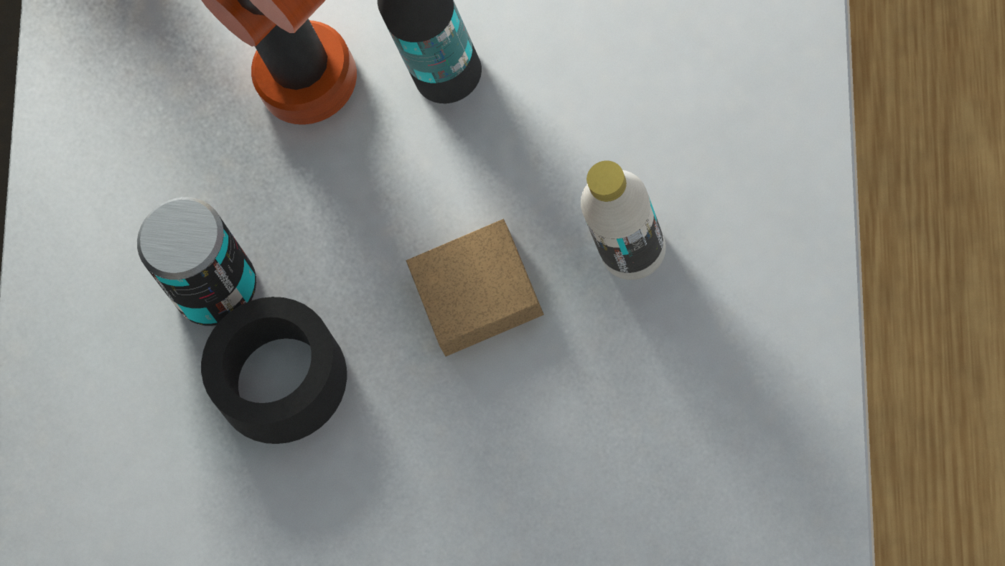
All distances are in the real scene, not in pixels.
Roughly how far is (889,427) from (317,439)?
3.289 feet

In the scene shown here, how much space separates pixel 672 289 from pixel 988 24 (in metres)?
1.123

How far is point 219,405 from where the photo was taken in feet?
8.135

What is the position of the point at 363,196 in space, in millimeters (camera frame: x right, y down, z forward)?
(-119, -74, 2583)

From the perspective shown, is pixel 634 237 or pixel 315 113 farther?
pixel 315 113

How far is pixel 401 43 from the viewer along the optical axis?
2.511 metres

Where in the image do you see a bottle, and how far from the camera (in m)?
[622,221], 2.408 m

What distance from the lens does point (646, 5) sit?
8.537 ft

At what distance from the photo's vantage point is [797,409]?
243.1 centimetres

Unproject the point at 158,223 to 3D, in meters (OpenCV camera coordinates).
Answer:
(-0.284, -0.049, 2.486)

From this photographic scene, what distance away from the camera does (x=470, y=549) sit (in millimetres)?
2439

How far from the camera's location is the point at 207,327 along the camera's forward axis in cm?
256.3

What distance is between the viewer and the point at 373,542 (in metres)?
2.457

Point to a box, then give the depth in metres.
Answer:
(474,287), 2.501 metres

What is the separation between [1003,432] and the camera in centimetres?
329.3

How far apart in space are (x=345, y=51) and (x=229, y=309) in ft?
0.821

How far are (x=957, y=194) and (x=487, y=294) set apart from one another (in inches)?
41.87
